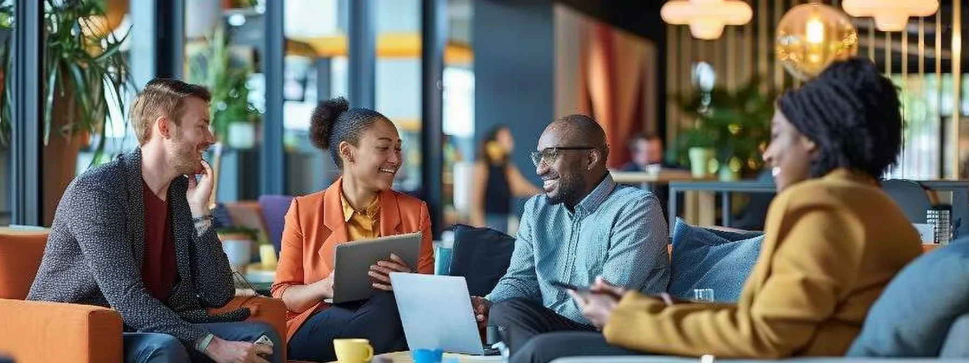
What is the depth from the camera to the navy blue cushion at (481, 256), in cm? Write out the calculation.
Edges: (481, 227), (481, 296)
Physical size across the line of sight ≈ 21.8 cm
Size in pixels = 296 - 227 = 69 px
Focal length ≈ 1520 px
Distance = focal length * physical size / size in pixels = 1520 * 21.8 / 69 = 480.2 cm
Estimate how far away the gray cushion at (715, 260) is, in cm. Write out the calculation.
Edges: (670, 239), (759, 254)
Physical size across the line of sight ≈ 25.2 cm
Size in pixels = sqrt((759 - 670)^2 + (254 - 239)^2) = 90 px
Distance = focal length * physical size / size in pixels = 1520 * 25.2 / 90 = 425.6 cm
